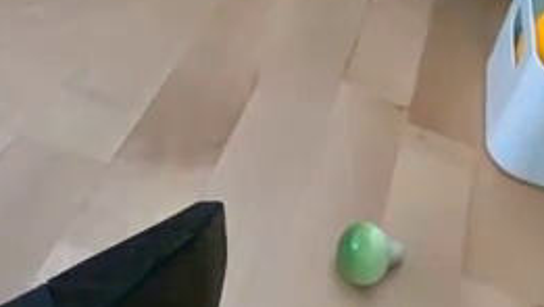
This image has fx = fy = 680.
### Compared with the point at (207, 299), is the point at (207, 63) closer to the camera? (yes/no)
No.

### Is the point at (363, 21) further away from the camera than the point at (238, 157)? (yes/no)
Yes.

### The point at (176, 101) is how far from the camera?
Around 39.2 centimeters.

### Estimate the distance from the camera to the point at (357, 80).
Around 43.8 centimeters.

